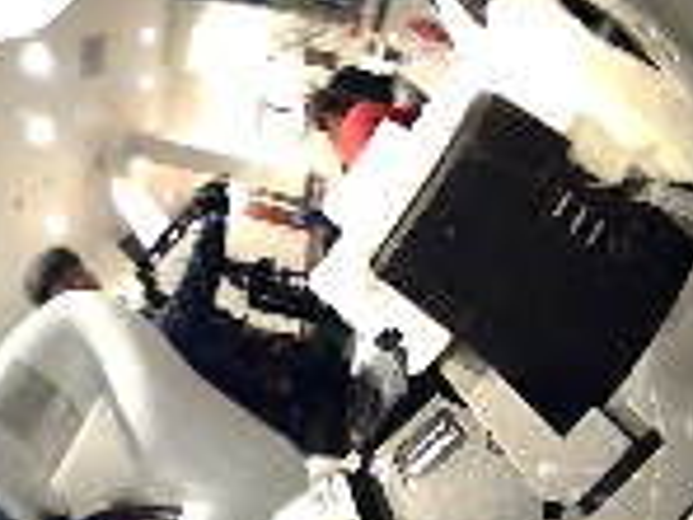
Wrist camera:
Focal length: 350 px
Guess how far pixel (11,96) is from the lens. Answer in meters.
2.394 meters
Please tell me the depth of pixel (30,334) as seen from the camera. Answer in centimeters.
18.7 centimeters
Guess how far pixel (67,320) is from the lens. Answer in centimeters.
21.1 centimeters
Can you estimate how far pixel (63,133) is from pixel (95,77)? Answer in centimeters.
100.7 centimeters
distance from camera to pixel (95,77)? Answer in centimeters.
364.9 centimeters
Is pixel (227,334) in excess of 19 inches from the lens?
yep
